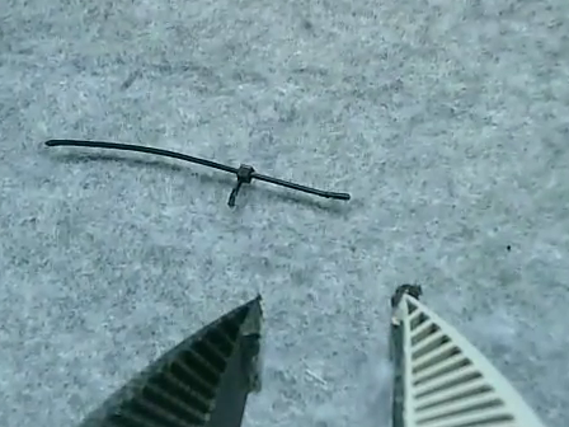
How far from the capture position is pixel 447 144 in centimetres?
17.5

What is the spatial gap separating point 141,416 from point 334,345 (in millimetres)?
77

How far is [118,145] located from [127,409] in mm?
119

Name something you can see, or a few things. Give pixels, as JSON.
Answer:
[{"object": "thin black cable tie", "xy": [203, 163]}]

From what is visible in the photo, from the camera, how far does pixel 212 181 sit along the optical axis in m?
0.19

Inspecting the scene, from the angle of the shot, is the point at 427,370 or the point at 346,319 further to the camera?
the point at 346,319

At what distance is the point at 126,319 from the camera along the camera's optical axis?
17.8cm

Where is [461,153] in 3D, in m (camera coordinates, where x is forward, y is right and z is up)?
(0.173, 0.053, 0.018)

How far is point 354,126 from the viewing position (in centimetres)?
18.3

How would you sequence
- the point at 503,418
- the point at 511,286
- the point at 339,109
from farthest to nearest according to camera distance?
the point at 339,109, the point at 511,286, the point at 503,418

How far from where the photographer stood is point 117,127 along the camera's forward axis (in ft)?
0.67

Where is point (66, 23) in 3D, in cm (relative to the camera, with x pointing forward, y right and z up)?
(22.4, -8.4, 7.3)

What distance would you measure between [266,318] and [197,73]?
0.298ft

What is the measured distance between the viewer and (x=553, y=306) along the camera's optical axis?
6.05 inches

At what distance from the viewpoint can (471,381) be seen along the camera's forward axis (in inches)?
3.96

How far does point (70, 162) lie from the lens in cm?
20.2

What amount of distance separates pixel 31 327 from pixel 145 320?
0.130 ft

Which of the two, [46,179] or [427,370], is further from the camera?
[46,179]
